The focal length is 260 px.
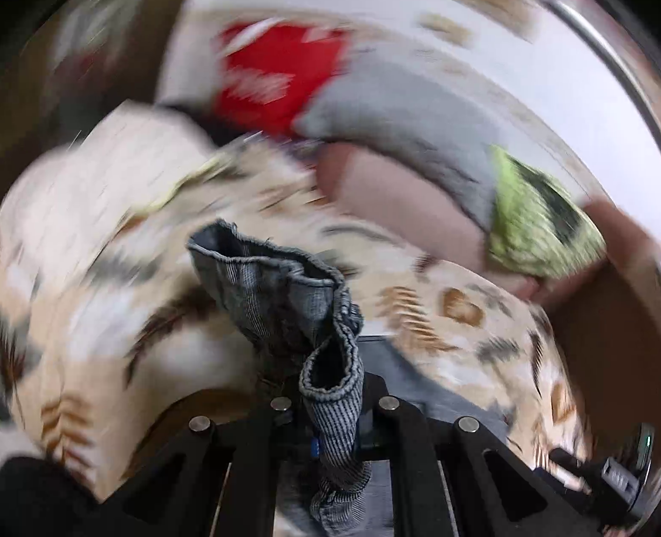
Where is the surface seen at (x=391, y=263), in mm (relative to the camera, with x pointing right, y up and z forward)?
(123, 10, 516)

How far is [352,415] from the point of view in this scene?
7.1 centimetres

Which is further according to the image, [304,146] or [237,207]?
[304,146]

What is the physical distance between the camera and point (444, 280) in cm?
55.3

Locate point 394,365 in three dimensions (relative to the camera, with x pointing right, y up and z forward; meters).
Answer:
(0.079, -0.118, 0.299)

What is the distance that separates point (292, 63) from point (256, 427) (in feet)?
2.195

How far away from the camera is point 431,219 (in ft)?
2.114

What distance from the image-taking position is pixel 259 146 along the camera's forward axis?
624mm

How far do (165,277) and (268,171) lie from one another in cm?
41.6

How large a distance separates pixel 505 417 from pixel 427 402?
0.186 m

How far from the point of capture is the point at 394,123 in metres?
0.560

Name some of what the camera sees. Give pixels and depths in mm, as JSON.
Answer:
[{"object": "cream blanket", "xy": [421, 334], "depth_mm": 384}]

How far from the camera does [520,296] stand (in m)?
0.674

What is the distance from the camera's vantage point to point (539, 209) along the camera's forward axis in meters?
0.535

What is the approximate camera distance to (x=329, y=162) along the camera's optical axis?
0.652 meters

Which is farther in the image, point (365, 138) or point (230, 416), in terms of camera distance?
point (365, 138)

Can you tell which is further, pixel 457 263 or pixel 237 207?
pixel 457 263

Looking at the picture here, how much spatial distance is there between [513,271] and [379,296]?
1.700ft
